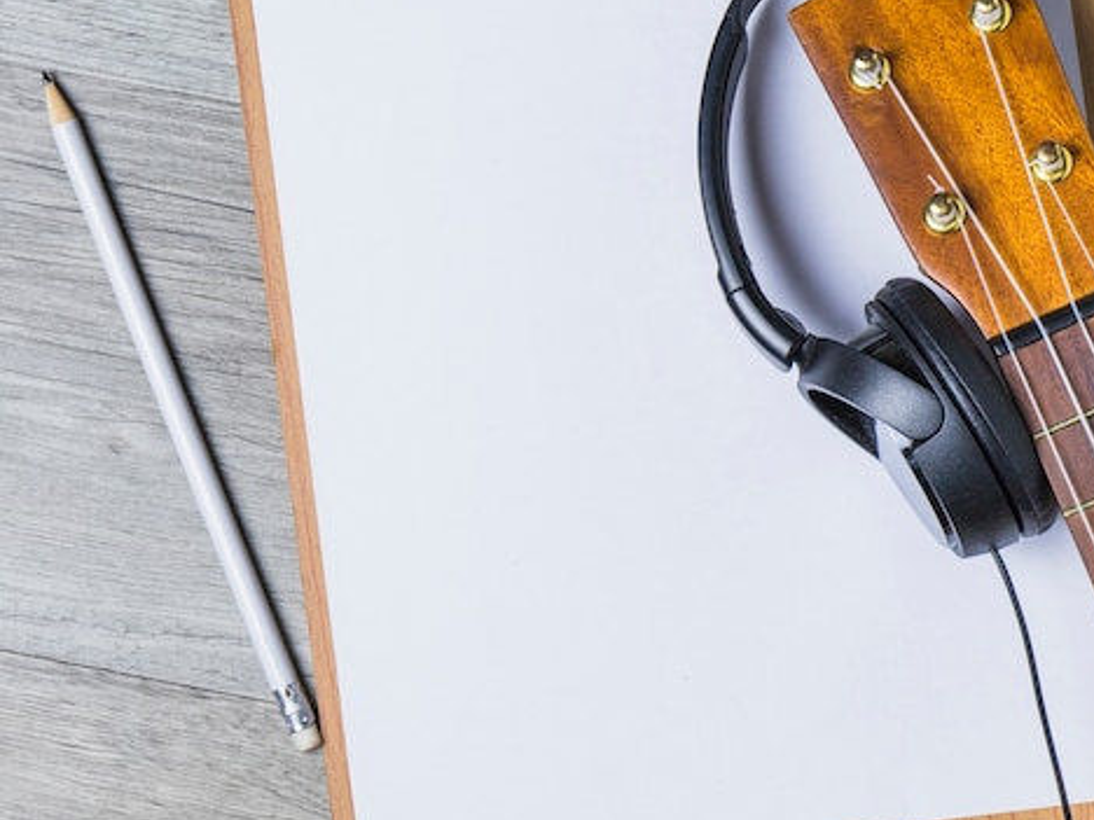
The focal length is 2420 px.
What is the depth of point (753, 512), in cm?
63.4
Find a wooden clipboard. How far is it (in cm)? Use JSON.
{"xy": [286, 325], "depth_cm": 64.1}
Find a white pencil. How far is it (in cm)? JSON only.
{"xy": [181, 419], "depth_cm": 64.7}
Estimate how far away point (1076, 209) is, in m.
0.571
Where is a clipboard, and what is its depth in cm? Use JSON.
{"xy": [492, 484], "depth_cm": 63.8}
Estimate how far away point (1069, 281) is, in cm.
57.2
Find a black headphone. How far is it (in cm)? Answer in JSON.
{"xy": [950, 363], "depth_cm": 56.4}
